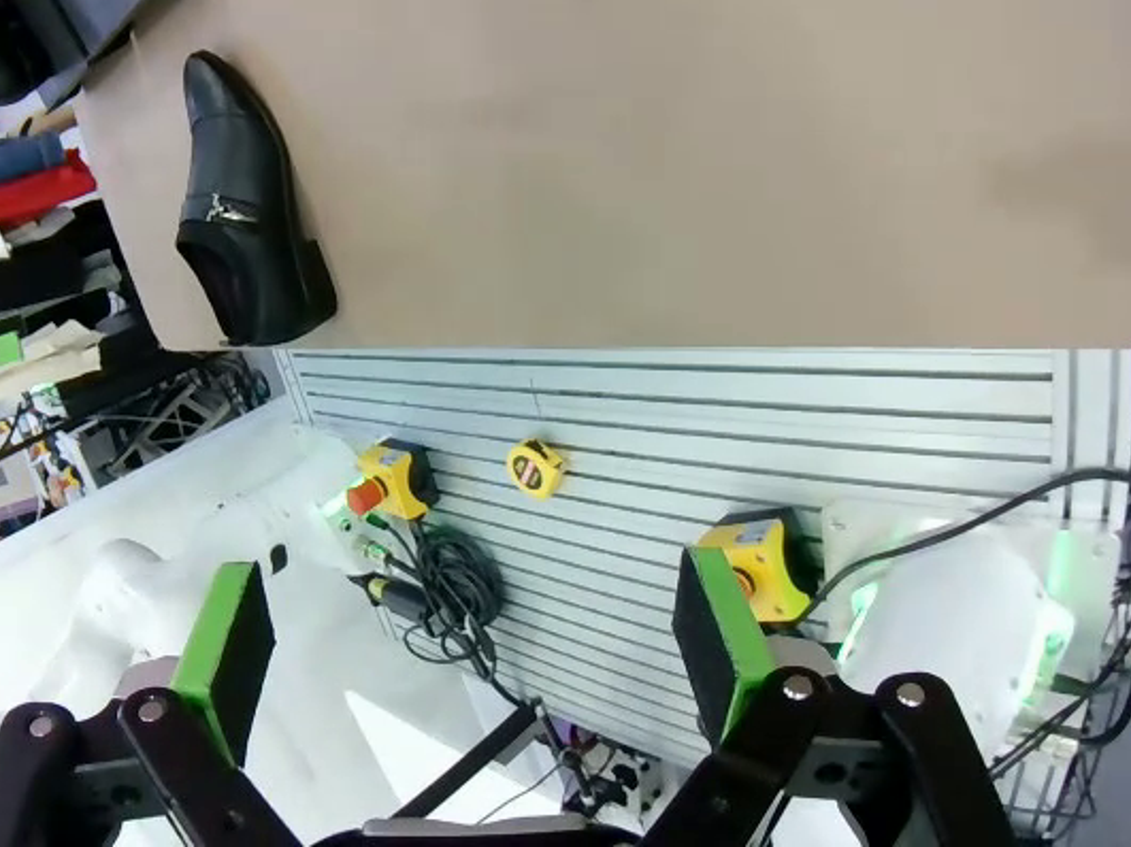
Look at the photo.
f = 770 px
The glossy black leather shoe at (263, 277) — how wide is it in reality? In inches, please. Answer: roughly 4.0 inches
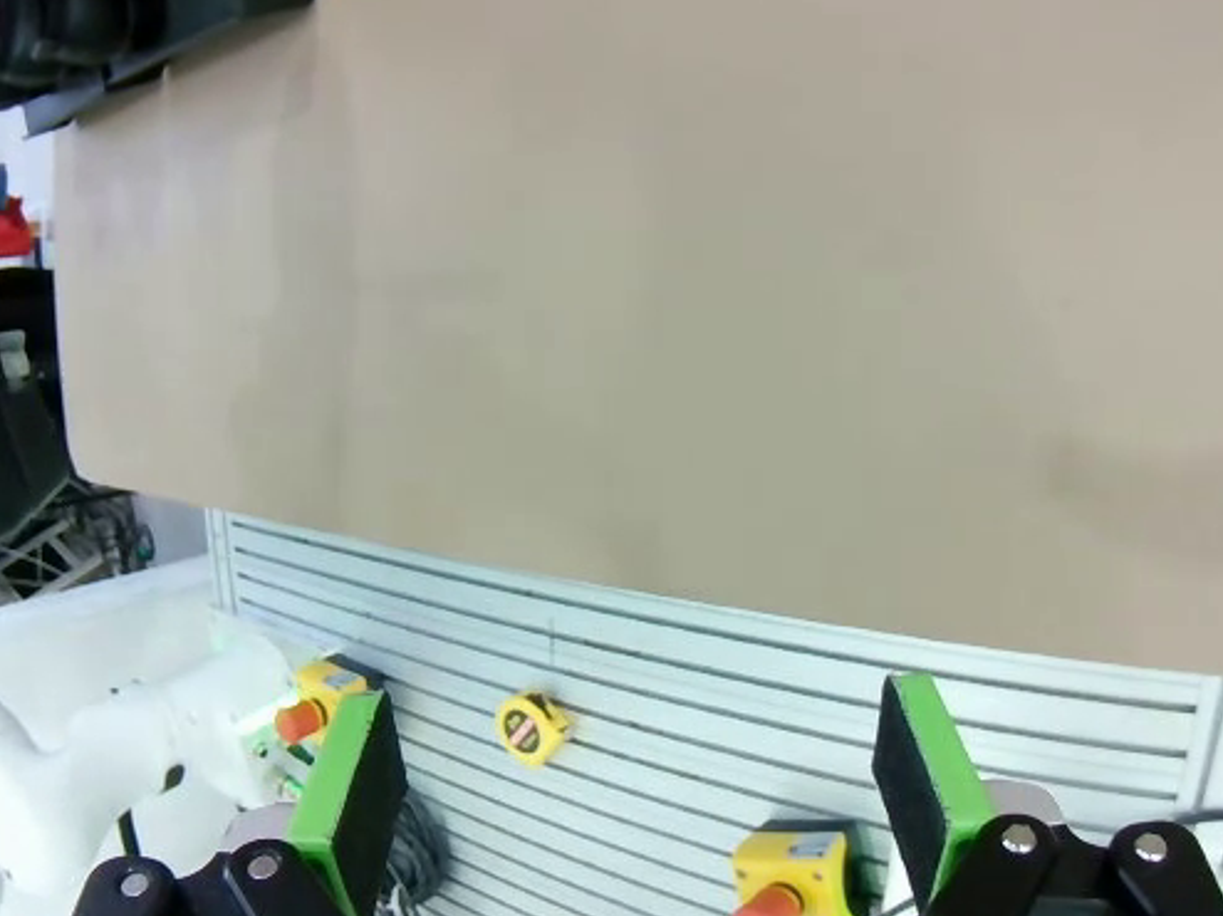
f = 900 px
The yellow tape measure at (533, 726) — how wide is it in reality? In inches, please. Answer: roughly 2.2 inches
